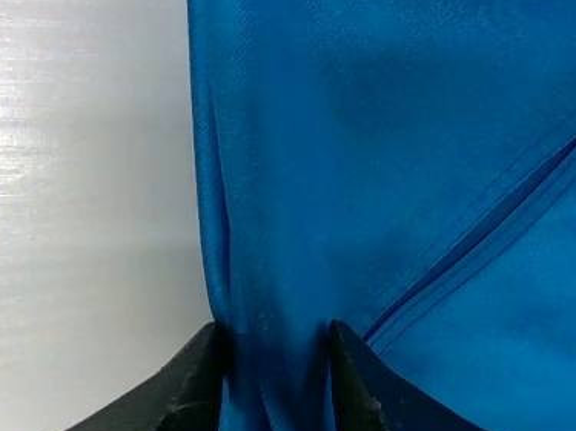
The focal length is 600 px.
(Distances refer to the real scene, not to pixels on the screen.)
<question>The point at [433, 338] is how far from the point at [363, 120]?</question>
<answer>Around 7 cm.</answer>
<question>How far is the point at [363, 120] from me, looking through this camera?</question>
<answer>Roughly 14 cm from the viewpoint.</answer>
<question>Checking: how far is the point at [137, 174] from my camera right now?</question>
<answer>About 13 cm.</answer>
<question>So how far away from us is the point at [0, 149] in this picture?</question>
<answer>Around 12 cm.</answer>
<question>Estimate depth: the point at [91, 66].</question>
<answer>Roughly 12 cm from the viewpoint.</answer>
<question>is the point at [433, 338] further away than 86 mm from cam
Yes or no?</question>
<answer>yes</answer>
